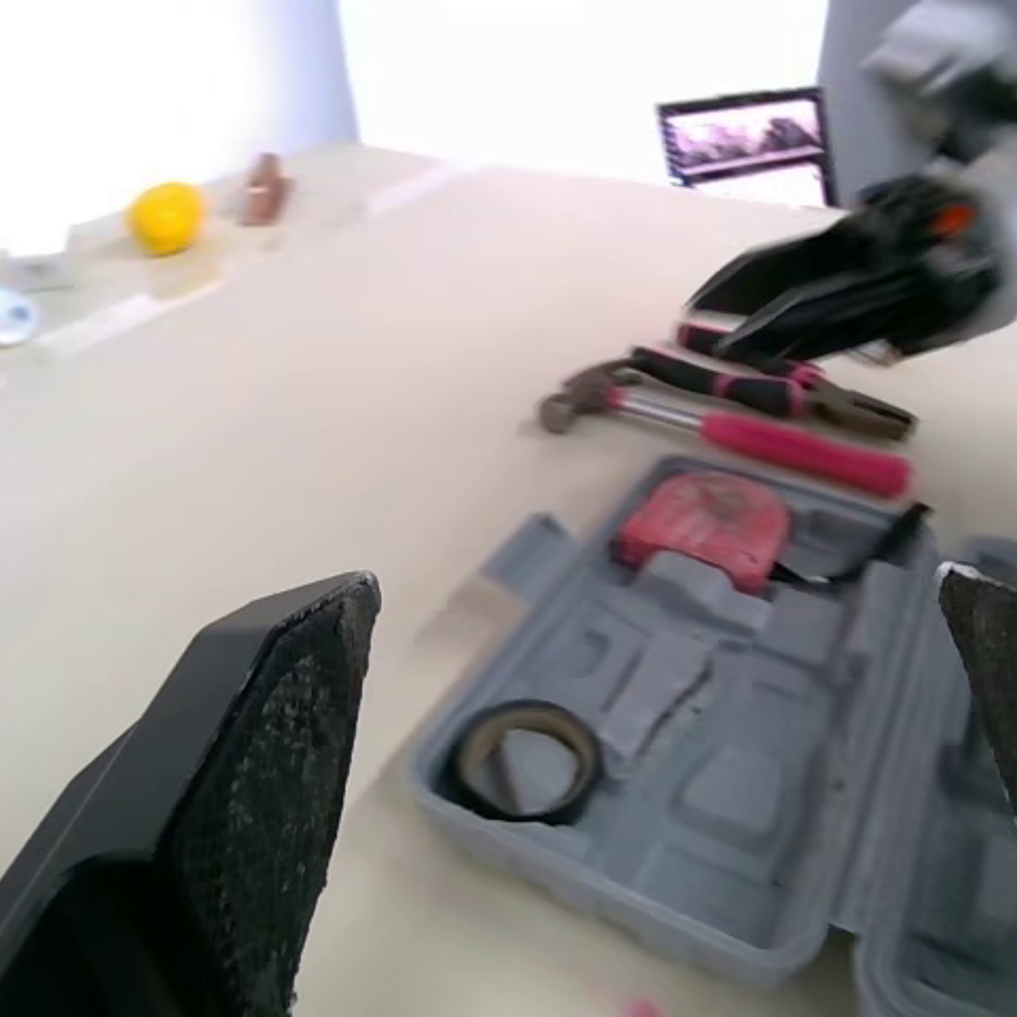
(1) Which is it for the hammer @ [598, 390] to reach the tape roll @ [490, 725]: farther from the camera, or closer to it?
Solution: closer
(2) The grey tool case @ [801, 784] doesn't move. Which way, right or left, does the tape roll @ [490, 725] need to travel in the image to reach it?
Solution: right
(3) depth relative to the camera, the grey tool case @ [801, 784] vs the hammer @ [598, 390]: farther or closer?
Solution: closer
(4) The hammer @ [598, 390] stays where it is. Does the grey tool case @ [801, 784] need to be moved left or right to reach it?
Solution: left
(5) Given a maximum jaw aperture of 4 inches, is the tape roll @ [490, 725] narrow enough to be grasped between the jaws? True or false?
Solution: True
